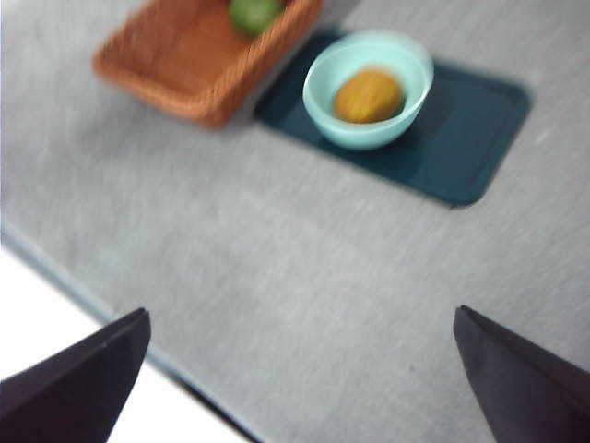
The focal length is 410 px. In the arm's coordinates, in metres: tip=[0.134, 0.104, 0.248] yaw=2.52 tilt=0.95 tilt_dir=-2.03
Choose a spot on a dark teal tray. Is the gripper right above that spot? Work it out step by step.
Dark teal tray: pixel (447, 157)
Going straight down, the gripper lands at: (367, 420)
Offset right in the image ≈ 0.097 m
Offset up in the image ≈ 0.233 m
Image right, in the arm's axes = (cos(yaw), sin(yaw)) = (cos(2.52), sin(2.52)) = (-0.813, 0.582)
Image up, in the arm's axes = (-sin(yaw), cos(yaw)) = (-0.582, -0.813)
Move = offset right · image right + offset up · image up = 0.097 · (-0.813, 0.582) + 0.233 · (-0.582, -0.813) = (-0.214, -0.133) m
Target = tip + move = (0.134, 0.104) + (-0.214, -0.133) = (-0.080, -0.029) m
Distance to move = √((-0.214)² + (-0.133)²) = 0.252 m
Lined up (within 0.02 m)? 0.252 ≥ 0.02, so no
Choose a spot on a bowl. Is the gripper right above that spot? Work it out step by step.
Bowl: pixel (390, 51)
Going straight down, the gripper lands at: (367, 420)
Offset right in the image ≈ 0.053 m
Offset up in the image ≈ 0.327 m
Image right, in the arm's axes = (cos(yaw), sin(yaw)) = (cos(2.52), sin(2.52)) = (-0.813, 0.582)
Image up, in the arm's axes = (-sin(yaw), cos(yaw)) = (-0.582, -0.813)
Move = offset right · image right + offset up · image up = 0.053 · (-0.813, 0.582) + 0.327 · (-0.582, -0.813) = (-0.233, -0.235) m
Target = tip + move = (0.134, 0.104) + (-0.233, -0.235) = (-0.099, -0.131) m
Distance to move = √((-0.233)² + (-0.235)²) = 0.331 m
Lined up (within 0.02 m)? 0.331 ≥ 0.02, so no
